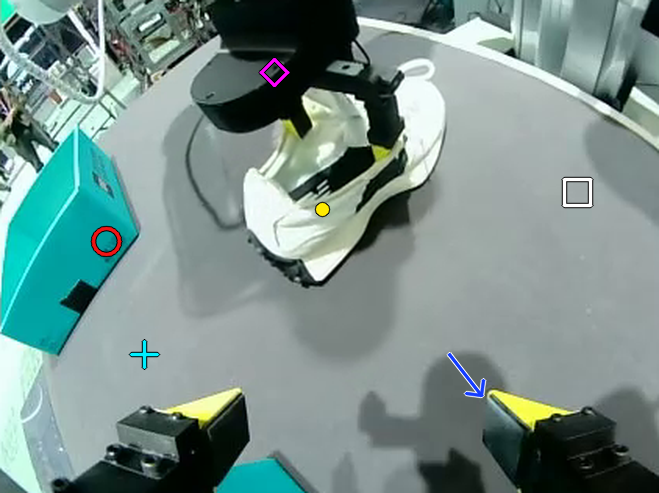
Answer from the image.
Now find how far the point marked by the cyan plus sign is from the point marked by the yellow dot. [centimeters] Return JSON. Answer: {"value_cm": 30.3}
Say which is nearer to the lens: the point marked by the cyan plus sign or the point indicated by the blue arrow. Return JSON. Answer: {"value": "point indicated by the blue arrow"}
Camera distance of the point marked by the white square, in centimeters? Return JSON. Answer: {"value_cm": 29.5}
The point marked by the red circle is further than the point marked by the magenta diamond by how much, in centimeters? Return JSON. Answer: {"value_cm": 28.3}
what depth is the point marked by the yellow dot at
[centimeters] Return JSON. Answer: {"value_cm": 29.1}
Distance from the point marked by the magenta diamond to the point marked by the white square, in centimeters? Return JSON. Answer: {"value_cm": 33.9}
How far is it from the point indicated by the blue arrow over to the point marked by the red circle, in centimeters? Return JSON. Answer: {"value_cm": 54.1}
